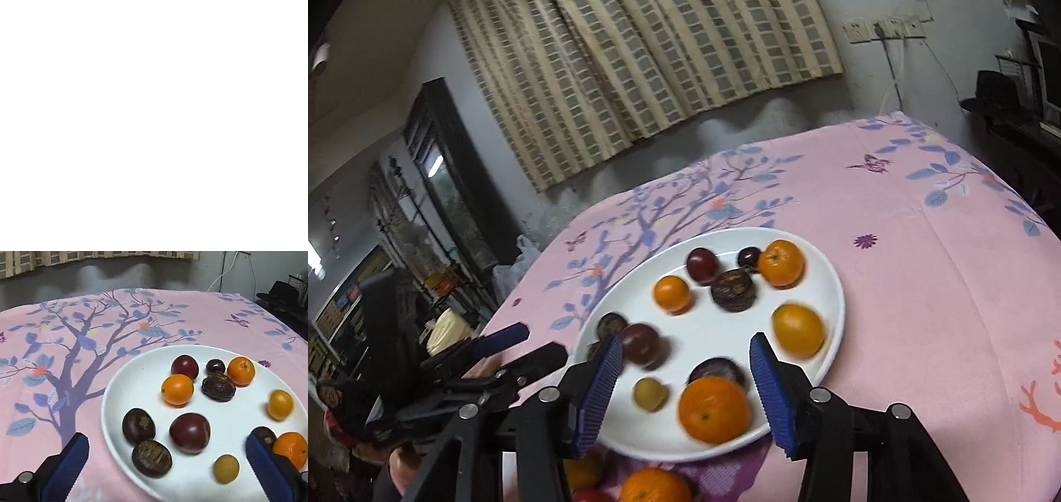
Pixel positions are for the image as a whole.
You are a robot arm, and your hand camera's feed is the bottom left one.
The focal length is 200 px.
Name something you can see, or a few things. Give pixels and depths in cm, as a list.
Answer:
- white plate [236, 423]: 23.5 cm

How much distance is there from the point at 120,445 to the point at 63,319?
14.56 inches

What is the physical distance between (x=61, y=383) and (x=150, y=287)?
910mm

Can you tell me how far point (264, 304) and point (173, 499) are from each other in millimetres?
1410

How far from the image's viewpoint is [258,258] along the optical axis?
105.0cm

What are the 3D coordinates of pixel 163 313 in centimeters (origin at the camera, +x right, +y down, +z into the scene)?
(2.3, -16.0, 49.5)

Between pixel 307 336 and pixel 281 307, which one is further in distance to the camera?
pixel 281 307

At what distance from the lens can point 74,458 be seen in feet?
0.30

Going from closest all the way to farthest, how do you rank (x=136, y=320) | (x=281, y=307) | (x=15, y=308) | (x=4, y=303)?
(x=136, y=320)
(x=15, y=308)
(x=4, y=303)
(x=281, y=307)

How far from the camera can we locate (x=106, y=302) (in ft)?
1.70

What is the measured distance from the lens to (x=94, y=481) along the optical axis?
17.4 cm

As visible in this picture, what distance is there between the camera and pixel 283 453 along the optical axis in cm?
15.5

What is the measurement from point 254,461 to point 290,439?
102 millimetres

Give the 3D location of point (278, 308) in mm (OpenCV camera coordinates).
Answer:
(772, -433, 1044)

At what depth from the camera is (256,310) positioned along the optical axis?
56.5 centimetres

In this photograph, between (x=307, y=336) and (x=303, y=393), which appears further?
(x=307, y=336)

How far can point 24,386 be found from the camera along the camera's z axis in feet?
0.88

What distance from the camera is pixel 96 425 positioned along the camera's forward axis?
227mm
